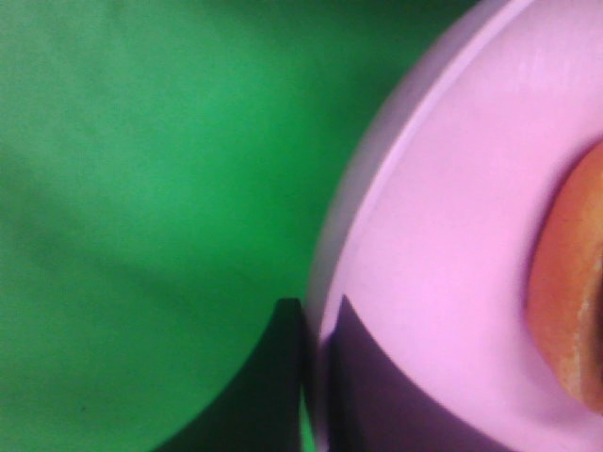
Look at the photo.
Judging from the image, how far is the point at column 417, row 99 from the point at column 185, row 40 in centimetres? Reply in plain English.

Close to 13.9 centimetres.

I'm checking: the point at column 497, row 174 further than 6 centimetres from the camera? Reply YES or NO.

YES

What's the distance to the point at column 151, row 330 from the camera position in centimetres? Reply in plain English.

Looks like 22.4 centimetres.

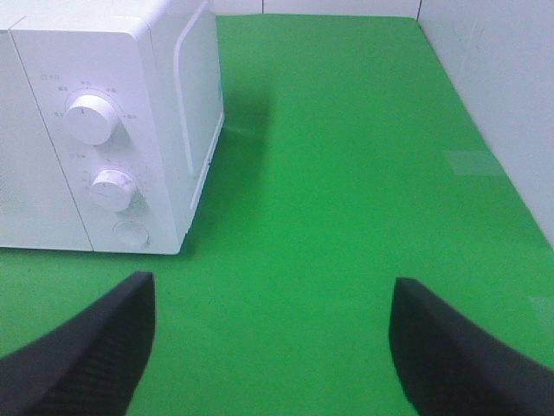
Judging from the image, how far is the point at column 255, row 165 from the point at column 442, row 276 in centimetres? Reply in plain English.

Close to 28.0 centimetres.

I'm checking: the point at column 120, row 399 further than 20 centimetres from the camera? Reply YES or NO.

NO

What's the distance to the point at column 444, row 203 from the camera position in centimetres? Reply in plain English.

Looks like 54.1 centimetres.

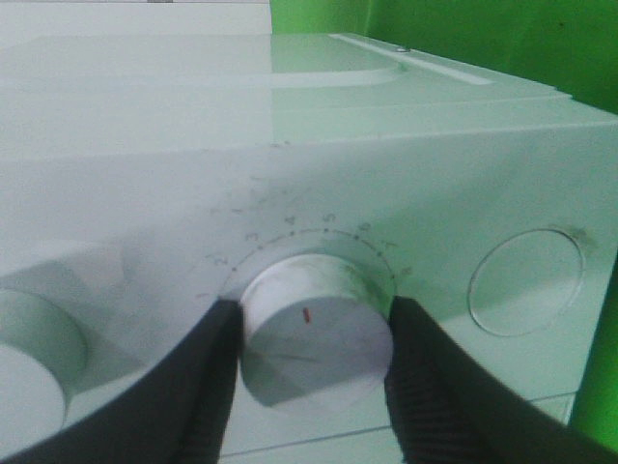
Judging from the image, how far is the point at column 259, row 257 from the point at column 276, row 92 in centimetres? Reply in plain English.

Close to 6.3 centimetres.

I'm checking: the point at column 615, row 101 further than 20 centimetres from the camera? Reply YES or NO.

NO

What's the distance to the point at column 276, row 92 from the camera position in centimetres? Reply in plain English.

Looks like 15.5 centimetres.

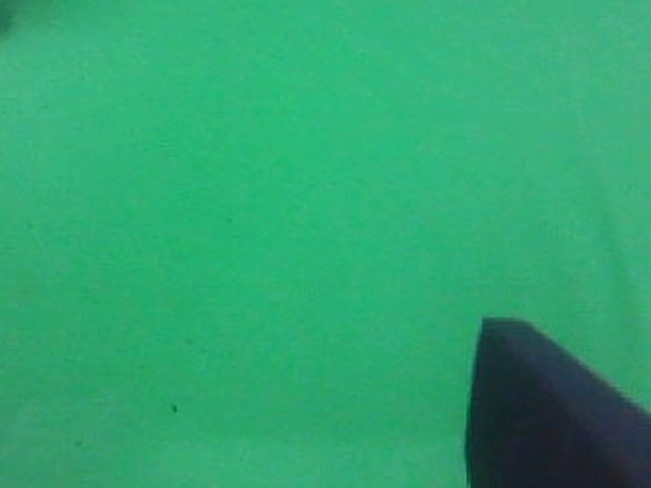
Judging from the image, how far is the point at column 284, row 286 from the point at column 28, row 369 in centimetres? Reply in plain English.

Close to 11.2 centimetres.

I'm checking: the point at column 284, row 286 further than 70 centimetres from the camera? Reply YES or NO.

NO

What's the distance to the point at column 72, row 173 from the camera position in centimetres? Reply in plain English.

Looks like 46.0 centimetres.

